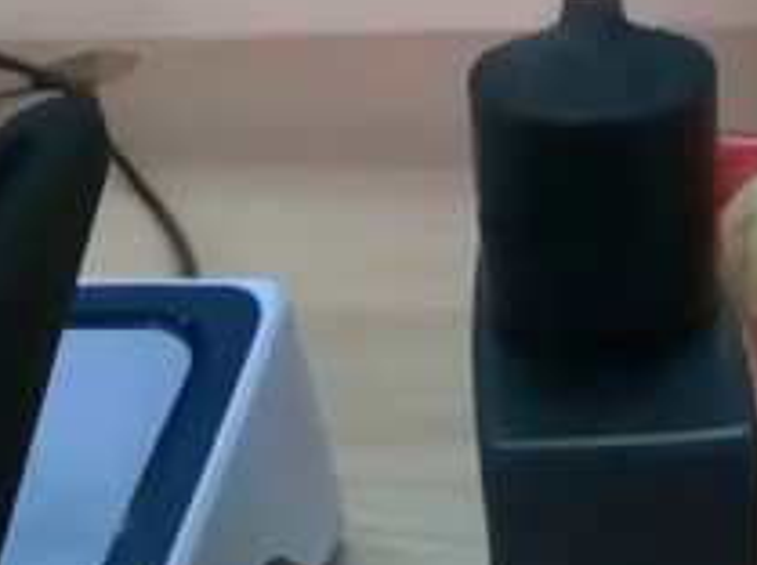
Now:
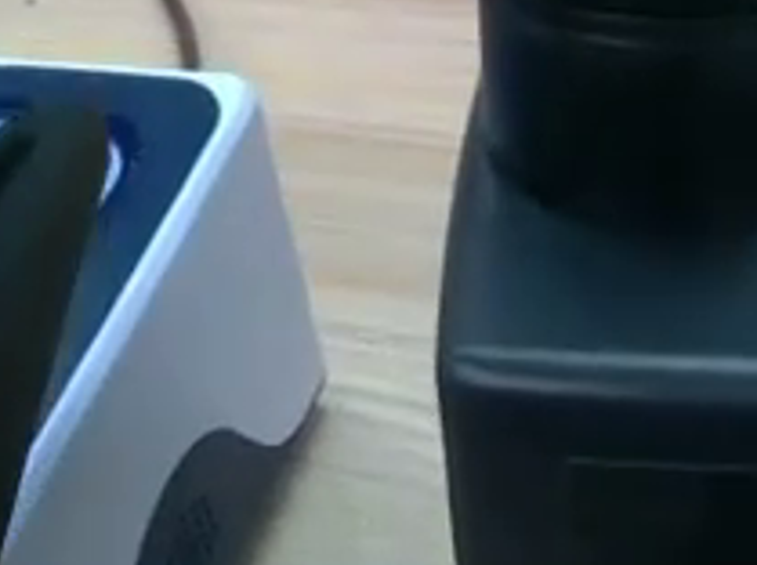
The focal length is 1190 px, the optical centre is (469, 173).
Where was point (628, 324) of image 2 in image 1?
[593, 422]
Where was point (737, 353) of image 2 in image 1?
[658, 433]
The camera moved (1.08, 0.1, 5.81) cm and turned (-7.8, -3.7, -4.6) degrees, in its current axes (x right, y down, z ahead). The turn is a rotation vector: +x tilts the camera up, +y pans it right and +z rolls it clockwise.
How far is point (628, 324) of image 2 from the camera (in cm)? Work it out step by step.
Match in image 1: (593, 422)
Lens distortion: small
Corrected for the turn = (593, 422) rotated by (7.8, 3.7, 4.6) degrees = (654, 270)
Disparity in y = 270 - 324 = -54 px
Pixels from centre = 270 - 173 = 97 px
Depth = (focal length · move down - pixels from centre · move ahead) / disparity = (1190 · 0.1 - 97 · 5.81) / (-54) = (119 - 563.57) / (-54) = -444.57 / (-54) = 8.2 cm
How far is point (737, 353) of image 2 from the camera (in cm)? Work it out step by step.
Match in image 1: (658, 433)
Lens distortion: small
Corrected for the turn = (658, 433) rotated by (7.8, 3.7, 4.6) degrees = (718, 286)
Disparity in y = 286 - 353 = -67 px
Pixels from centre = 286 - 173 = 113 px
Depth = (focal length · move down - pixels from centre · move ahead) / disparity = (1190 · 0.1 - 113 · 5.81) / (-67) = (119 - 656.53) / (-67) = -537.53 / (-67) = 8.0 cm
